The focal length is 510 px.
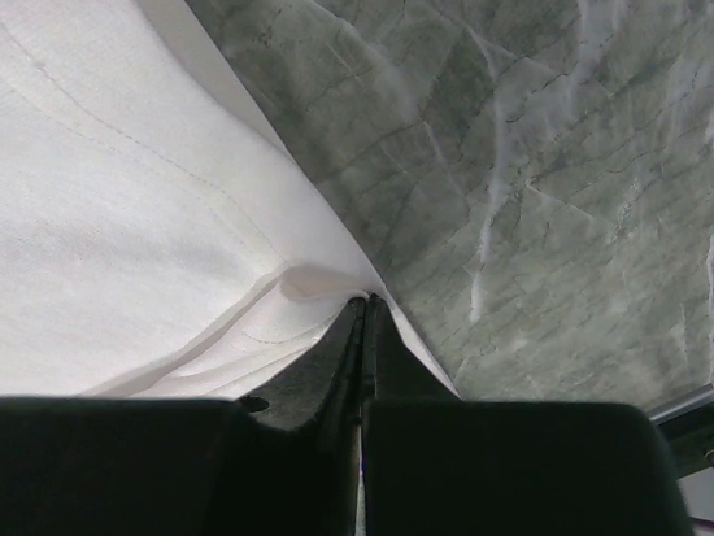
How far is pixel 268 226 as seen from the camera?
12.8 cm

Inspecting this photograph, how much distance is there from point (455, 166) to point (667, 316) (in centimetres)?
11.8

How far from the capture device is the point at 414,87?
0.344ft

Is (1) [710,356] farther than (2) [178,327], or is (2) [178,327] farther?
(1) [710,356]

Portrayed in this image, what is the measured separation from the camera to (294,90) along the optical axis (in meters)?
0.10

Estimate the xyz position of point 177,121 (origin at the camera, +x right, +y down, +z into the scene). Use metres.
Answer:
(-0.036, -0.030, 0.104)

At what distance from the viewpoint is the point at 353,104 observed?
106mm

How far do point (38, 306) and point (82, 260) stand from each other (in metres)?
0.02

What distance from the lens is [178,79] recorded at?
9.8 centimetres

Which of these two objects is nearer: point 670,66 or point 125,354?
point 670,66

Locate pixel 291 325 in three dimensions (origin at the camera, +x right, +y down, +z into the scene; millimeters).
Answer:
(-20, 17, 156)

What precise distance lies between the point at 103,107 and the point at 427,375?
0.262ft

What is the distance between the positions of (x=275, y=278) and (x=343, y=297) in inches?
0.84

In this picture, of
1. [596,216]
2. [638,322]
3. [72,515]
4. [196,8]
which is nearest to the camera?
[72,515]

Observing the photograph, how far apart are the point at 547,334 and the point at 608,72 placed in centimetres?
10.1

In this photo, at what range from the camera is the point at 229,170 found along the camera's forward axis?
11.4 centimetres

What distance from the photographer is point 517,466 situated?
0.03m

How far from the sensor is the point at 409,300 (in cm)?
15.7

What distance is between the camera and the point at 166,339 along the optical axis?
0.502 feet

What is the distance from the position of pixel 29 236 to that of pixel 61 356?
47 millimetres

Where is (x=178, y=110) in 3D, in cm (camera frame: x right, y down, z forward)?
(-3.6, -3.1, 10.2)

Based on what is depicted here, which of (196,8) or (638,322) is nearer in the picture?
(196,8)

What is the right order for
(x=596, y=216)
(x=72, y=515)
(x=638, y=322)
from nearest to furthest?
(x=72, y=515) → (x=596, y=216) → (x=638, y=322)
